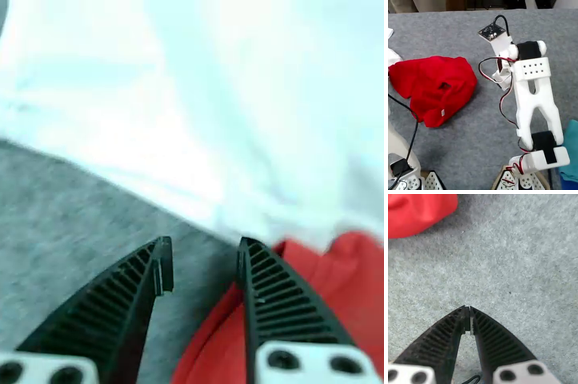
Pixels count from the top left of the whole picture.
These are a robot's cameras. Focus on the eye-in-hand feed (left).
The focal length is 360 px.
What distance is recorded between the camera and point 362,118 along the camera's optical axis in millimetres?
139

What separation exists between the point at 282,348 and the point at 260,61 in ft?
0.319

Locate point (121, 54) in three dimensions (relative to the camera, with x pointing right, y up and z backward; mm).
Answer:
(-25, 48, -128)

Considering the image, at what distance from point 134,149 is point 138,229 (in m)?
0.032

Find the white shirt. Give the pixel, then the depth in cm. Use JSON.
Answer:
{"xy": [203, 105], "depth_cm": 13.4}

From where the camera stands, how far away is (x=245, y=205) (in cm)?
14.0

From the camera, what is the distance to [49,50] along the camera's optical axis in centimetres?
12.3

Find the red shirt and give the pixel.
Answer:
[338, 313]

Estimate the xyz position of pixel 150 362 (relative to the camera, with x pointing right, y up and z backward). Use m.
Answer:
(-0.017, -0.070, -0.151)

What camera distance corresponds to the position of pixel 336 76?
13.6 centimetres

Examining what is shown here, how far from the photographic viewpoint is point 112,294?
0.327ft

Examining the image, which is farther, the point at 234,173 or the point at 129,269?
the point at 234,173

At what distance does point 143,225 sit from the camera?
14.2 cm

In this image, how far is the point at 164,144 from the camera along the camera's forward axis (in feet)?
0.446

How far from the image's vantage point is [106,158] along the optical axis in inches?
5.23

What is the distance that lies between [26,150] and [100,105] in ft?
0.104

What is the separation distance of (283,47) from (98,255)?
0.104 meters
